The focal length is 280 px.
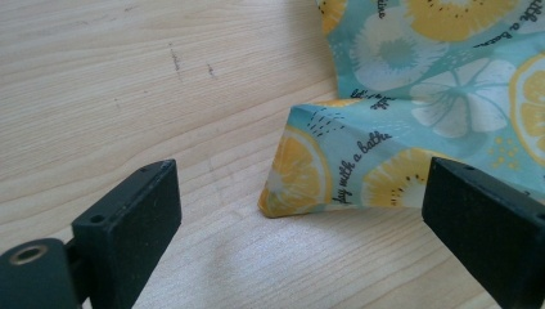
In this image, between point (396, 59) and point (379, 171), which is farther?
point (396, 59)

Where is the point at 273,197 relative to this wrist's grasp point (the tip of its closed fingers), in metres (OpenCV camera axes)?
(-0.009, 0.013, 0.020)

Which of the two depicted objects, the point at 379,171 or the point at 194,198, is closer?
the point at 379,171

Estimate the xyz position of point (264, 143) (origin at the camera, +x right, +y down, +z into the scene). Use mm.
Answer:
(-5, -6, 162)

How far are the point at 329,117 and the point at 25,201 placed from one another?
161 millimetres

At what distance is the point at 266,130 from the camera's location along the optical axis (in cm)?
16.7

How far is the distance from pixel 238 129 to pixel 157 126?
49mm

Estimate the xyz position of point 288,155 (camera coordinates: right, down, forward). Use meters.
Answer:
(0.007, 0.000, 0.128)

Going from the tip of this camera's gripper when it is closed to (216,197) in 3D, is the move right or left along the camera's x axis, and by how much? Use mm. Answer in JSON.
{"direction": "left", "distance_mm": 39}

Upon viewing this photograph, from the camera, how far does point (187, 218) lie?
14.1 centimetres

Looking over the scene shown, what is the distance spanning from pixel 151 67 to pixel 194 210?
0.363 feet

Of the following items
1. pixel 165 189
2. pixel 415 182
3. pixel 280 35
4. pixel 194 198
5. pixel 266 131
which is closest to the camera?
pixel 165 189

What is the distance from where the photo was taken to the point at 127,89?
0.182 meters

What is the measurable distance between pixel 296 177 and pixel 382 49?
9.7 centimetres

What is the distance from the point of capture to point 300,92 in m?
0.181

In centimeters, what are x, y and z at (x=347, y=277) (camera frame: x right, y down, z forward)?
(3.4, 5.6, 12.7)

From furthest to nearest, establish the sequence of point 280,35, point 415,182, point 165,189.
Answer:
point 280,35, point 415,182, point 165,189

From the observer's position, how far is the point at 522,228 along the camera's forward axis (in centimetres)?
6.1

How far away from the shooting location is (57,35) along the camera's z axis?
208 millimetres

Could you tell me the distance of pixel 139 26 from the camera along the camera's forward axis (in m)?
0.214

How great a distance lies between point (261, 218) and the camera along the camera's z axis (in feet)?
0.462

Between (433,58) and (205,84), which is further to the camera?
(205,84)

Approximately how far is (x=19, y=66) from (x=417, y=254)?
10.79 inches

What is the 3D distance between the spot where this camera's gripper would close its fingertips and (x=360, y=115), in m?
0.040

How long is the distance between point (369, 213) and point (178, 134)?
0.116 m

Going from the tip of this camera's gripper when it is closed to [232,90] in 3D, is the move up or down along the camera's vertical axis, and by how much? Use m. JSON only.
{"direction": "up", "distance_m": 0.049}

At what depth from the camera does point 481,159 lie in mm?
114
